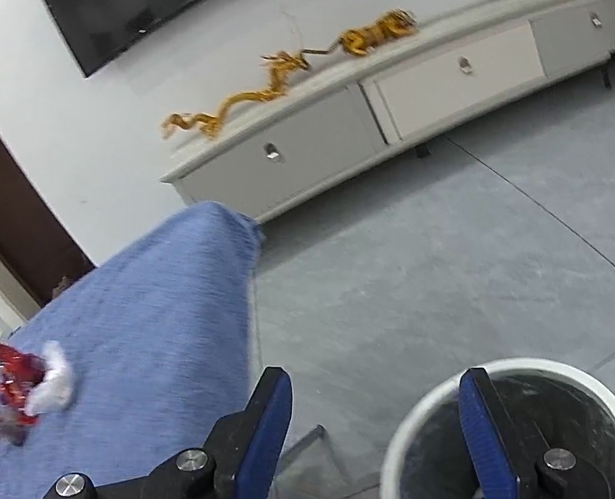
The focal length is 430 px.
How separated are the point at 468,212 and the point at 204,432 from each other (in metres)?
0.972

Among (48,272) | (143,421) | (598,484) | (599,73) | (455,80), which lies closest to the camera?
(598,484)

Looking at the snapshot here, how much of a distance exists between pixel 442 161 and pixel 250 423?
4.477 feet

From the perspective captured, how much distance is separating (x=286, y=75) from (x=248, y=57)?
174 mm

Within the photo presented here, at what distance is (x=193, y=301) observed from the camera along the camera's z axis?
39.3 cm

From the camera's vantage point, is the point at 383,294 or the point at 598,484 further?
the point at 383,294

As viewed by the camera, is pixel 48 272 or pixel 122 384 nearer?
pixel 122 384

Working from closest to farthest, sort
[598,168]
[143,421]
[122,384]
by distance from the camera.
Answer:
[143,421] < [122,384] < [598,168]

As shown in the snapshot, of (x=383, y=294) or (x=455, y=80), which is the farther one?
(x=455, y=80)

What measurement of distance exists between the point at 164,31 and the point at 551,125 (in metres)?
1.330

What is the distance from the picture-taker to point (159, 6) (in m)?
1.156

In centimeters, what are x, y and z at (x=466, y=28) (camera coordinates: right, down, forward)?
(45.1, -67.6, 109.5)

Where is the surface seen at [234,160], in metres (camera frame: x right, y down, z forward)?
(-0.216, -0.258, 1.221)

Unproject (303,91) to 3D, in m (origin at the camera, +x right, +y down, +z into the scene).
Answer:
(-0.023, -0.467, 1.205)

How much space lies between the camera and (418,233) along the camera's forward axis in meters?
1.107

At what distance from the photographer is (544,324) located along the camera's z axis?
706mm

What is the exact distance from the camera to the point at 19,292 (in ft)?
7.390

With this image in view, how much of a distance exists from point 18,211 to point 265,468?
263.8cm

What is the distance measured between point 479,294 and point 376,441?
1.234ft

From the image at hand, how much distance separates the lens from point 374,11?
1.304 m

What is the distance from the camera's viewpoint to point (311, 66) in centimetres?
131.8

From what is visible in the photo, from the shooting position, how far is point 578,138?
108.3 cm

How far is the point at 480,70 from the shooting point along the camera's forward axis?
1.166 meters
